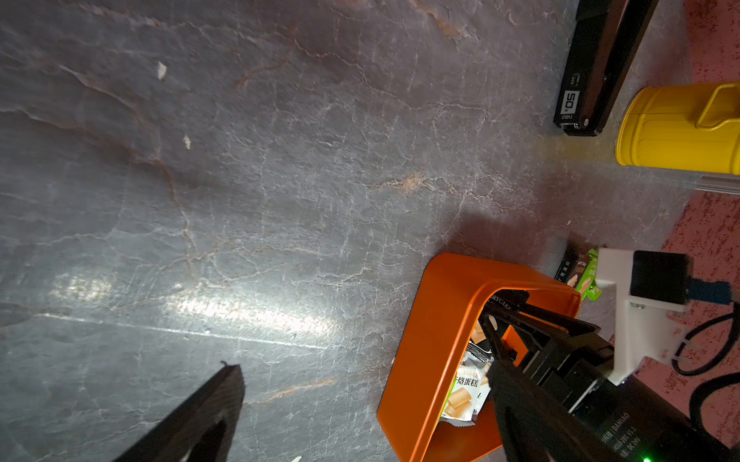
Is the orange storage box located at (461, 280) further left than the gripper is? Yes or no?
no

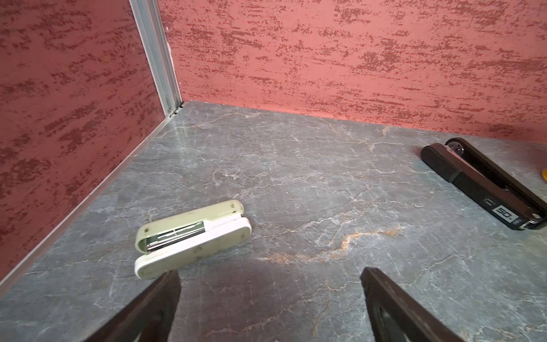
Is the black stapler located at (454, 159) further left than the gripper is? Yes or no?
no

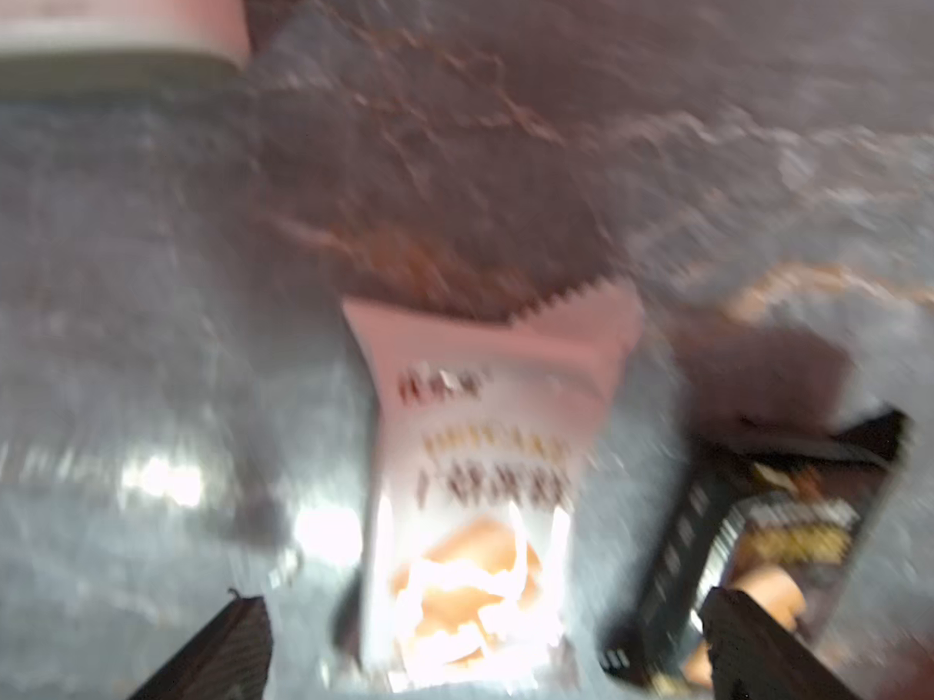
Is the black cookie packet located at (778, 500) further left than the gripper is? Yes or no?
no

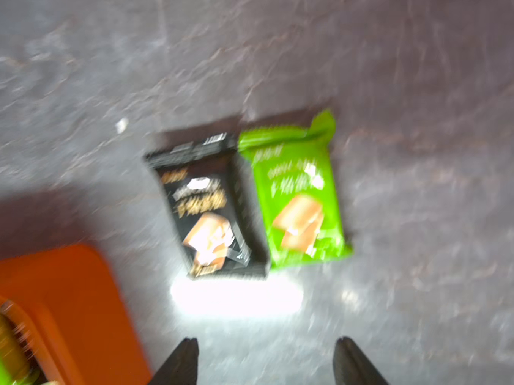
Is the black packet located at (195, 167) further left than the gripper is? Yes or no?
yes

